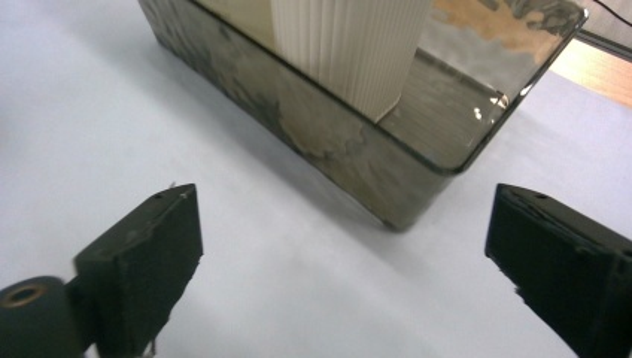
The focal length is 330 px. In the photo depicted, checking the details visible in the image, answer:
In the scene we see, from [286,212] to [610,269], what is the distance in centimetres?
16.0

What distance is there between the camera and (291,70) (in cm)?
15.6

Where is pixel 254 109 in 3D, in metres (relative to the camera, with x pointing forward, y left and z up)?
(0.223, 0.042, 0.047)

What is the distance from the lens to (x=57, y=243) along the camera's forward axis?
0.19 metres

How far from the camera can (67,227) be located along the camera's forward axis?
0.20 m

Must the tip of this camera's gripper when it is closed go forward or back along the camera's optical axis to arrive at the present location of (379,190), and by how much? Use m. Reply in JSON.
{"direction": "forward", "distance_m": 0.061}

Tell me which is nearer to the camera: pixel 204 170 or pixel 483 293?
pixel 483 293

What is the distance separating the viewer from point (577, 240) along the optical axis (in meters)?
0.07

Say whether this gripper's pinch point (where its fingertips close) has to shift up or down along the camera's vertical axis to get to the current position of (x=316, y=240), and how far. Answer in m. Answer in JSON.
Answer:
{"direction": "down", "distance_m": 0.031}

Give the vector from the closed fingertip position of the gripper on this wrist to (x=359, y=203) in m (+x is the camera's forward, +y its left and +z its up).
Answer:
(0.093, -0.019, -0.009)

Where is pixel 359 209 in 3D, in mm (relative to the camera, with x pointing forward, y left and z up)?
(204, -28, -19)

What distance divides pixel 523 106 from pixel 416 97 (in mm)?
83

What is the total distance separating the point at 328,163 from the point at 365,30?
0.08m

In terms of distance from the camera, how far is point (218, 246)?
0.19m

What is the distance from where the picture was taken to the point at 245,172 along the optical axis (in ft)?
0.71

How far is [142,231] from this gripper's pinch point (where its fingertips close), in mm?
64

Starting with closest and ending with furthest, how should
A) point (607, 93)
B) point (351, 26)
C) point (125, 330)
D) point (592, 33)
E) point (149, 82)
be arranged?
point (125, 330), point (351, 26), point (149, 82), point (607, 93), point (592, 33)

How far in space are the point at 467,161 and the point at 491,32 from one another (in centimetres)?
14.7

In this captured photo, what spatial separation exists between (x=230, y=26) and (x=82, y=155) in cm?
14.0

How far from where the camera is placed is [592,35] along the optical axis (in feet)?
4.14

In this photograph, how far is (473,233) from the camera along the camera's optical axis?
0.20 meters

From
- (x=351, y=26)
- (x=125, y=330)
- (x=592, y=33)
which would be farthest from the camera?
(x=592, y=33)

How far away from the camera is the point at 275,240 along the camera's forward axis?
193mm

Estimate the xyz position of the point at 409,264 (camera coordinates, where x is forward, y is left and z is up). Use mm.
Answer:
(188, -55, -50)

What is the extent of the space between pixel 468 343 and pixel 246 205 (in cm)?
14.7

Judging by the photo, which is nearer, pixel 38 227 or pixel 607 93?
pixel 38 227

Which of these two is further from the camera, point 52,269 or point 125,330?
point 52,269
